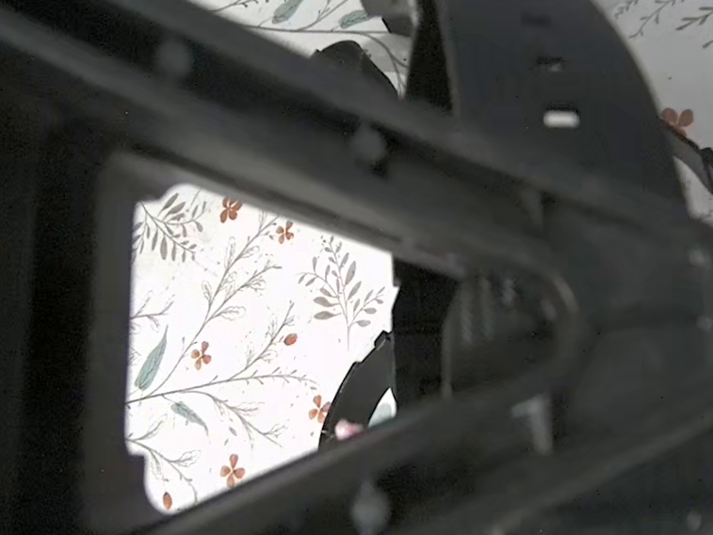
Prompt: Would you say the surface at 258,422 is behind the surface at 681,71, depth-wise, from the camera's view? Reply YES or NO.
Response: YES

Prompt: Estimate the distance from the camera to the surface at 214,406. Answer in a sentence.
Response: The distance from the camera to the surface at 214,406 is 33.6 centimeters.

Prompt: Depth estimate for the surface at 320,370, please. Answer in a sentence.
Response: The camera sees the surface at 320,370 at a depth of 30.7 centimeters.

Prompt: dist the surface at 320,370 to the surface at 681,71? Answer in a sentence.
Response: Between the surface at 320,370 and the surface at 681,71, the distance is 20.5 centimeters.

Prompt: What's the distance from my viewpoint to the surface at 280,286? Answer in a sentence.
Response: The camera is separated from the surface at 280,286 by 33.6 centimeters.

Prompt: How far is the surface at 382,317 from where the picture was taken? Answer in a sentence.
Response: Seen from the camera, the surface at 382,317 lies at a depth of 29.7 centimeters.

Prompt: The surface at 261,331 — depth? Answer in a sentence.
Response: The surface at 261,331 sits 33.4 centimeters from the camera.

